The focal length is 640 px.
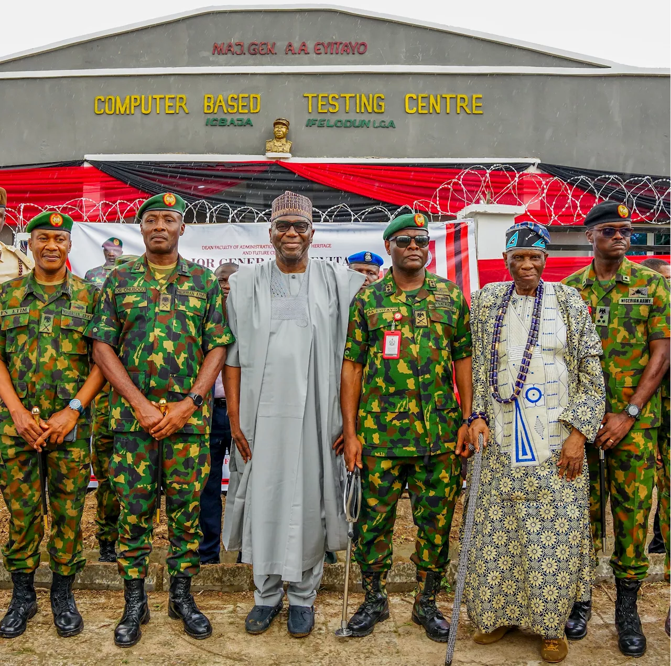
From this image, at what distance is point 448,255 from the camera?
214 inches

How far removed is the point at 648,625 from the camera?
3502 mm

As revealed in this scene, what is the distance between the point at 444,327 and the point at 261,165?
23.9ft

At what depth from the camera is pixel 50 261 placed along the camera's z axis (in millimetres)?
3398

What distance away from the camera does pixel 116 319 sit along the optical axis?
3.35m

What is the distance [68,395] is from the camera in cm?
334

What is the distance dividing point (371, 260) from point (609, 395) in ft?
7.04

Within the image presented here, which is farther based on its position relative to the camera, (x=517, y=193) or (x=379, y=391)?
(x=517, y=193)

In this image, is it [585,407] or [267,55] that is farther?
[267,55]

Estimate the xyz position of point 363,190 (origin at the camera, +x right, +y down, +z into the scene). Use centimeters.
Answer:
(40, -204, 927)

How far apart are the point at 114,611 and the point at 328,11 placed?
1029cm

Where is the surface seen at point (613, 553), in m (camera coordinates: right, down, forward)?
(1.48, 1.18, 3.44)

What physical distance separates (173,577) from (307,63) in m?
9.68

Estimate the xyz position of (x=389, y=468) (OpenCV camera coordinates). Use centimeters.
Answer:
(28, 70, 332)

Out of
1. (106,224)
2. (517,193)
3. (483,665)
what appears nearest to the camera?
(483,665)

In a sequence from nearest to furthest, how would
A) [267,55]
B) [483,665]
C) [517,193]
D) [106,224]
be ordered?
[483,665] < [106,224] < [517,193] < [267,55]

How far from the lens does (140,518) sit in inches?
129

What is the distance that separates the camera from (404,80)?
10.7 m

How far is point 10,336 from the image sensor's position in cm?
339

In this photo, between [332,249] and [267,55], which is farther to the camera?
[267,55]

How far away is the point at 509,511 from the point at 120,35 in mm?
10934

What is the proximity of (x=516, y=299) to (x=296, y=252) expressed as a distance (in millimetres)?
1177

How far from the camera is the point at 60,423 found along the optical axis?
3246mm
